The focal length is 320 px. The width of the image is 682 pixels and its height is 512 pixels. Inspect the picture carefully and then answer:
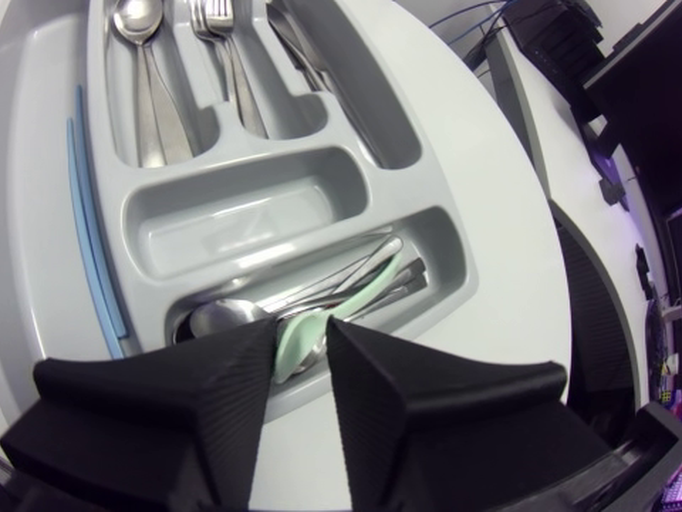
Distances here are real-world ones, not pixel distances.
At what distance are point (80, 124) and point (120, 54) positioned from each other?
0.229ft

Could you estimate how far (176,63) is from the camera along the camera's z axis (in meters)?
0.174

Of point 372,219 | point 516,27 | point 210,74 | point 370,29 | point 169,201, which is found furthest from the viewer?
point 516,27

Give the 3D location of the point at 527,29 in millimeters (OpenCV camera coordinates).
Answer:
(496, -554, 563)

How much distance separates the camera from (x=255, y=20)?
0.203 m

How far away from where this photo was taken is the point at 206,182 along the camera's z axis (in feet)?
0.470

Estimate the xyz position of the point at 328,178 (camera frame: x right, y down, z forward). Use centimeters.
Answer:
(-0.7, -4.7, 19.2)

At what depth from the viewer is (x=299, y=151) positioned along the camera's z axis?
163mm

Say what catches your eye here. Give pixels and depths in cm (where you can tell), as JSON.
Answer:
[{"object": "organizer", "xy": [20, 169]}, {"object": "thin blue stick", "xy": [91, 214]}, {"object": "pale green spoon", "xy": [363, 295], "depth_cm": 19.0}]

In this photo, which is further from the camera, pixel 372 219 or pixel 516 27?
pixel 516 27

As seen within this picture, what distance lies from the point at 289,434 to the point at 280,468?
22 millimetres

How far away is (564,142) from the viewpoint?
20.88 inches

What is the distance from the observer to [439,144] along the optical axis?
0.972 feet

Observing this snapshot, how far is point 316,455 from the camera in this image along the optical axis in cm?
16.4

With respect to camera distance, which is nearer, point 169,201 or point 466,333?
point 169,201

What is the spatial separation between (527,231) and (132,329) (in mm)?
379

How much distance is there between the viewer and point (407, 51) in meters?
0.331

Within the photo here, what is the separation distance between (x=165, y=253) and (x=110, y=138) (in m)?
0.065
